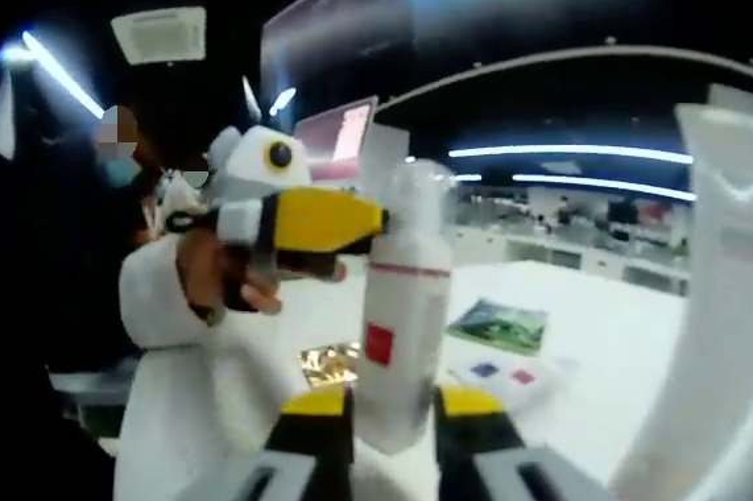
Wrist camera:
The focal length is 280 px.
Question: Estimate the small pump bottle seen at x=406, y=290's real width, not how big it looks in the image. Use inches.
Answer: 1.2 in

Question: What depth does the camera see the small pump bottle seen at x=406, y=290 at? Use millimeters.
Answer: 99 mm

